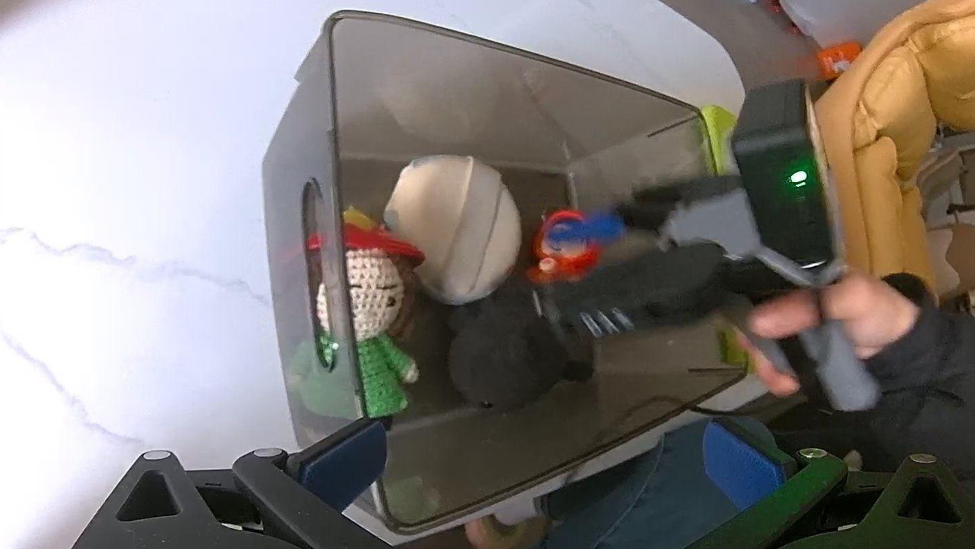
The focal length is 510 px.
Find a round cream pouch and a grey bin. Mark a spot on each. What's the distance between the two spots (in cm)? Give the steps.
Round cream pouch: pixel (464, 230), depth ~ 26.7 cm
Grey bin: pixel (314, 136), depth ~ 16.9 cm
Difference across the image ~ 4.9 cm
Depth difference = 26.7 - 16.9 = 9.8 cm
Total distance = sqrt(difference across the image**2 + depth difference**2) = sqrt(4.9**2 + 9.8**2) = 11.0 cm
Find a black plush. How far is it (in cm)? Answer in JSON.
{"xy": [511, 354], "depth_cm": 29.5}
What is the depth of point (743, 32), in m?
1.943
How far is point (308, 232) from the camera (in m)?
0.191
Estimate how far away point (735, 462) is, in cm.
11.2
